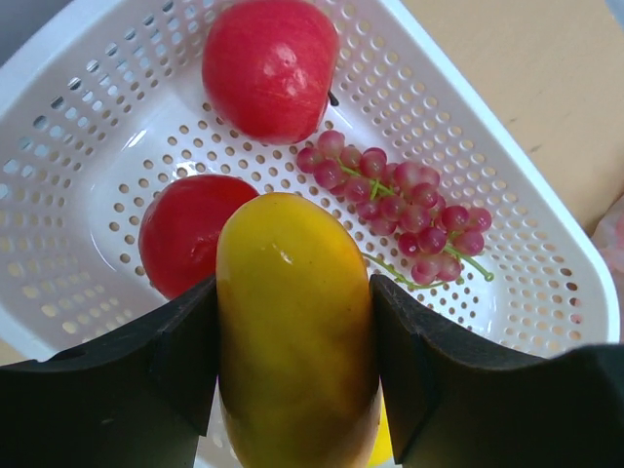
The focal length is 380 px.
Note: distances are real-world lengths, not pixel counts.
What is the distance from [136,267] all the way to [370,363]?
0.177 meters

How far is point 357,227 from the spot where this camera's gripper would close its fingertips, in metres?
0.138

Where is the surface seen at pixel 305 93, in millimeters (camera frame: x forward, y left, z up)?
(202, 2, 76)

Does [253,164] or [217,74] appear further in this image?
[253,164]

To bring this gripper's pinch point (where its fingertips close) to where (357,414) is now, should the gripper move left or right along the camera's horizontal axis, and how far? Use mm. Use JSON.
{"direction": "right", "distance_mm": 20}

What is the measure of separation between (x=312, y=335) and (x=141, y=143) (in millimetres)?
189

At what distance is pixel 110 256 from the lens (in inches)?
9.18

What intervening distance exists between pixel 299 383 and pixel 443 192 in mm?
205

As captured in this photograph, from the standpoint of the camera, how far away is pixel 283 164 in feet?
0.868

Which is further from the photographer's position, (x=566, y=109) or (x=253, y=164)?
(x=566, y=109)

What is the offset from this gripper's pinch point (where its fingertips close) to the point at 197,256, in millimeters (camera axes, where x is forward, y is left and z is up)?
(37, 49, 6)

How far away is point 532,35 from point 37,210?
0.398 m

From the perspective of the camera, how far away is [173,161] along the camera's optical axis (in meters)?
0.244

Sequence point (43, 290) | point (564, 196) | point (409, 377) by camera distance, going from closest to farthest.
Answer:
point (409, 377) → point (43, 290) → point (564, 196)

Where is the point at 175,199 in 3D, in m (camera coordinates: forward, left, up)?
(0.185, 0.065, 0.018)

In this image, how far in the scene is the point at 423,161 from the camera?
266 millimetres

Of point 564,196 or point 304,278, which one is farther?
point 564,196

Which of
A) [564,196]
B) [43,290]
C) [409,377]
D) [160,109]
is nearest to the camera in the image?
[409,377]

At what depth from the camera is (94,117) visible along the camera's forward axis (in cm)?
20.1

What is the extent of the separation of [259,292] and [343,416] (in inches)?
1.71

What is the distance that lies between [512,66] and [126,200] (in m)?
0.327

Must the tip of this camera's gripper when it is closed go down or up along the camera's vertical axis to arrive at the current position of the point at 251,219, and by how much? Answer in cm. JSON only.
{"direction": "up", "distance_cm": 2.1}

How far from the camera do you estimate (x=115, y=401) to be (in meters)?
0.063

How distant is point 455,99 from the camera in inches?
8.35

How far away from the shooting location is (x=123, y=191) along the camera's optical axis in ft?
0.773

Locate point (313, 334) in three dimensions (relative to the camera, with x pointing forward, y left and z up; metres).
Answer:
(0.105, -0.001, -0.027)

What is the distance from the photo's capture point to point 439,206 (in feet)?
0.843
